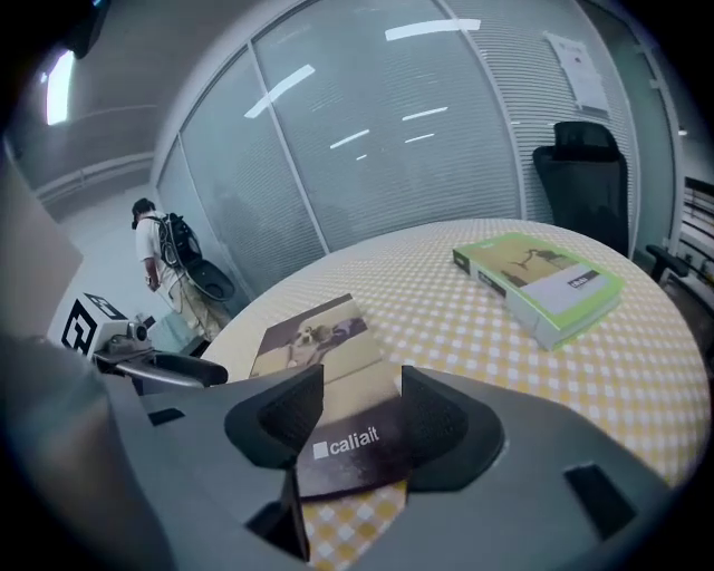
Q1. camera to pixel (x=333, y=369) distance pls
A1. It's roughly 6.0 inches from the lens.

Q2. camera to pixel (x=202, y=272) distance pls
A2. It's roughly 43.9 inches from the lens.

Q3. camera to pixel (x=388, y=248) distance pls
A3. It's roughly 21.4 inches from the lens.

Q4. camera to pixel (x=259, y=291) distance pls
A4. It's roughly 56.9 inches from the lens.

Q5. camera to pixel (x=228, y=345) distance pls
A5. It's roughly 12.6 inches from the lens.

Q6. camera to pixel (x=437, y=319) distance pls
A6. It's roughly 8.1 inches from the lens.

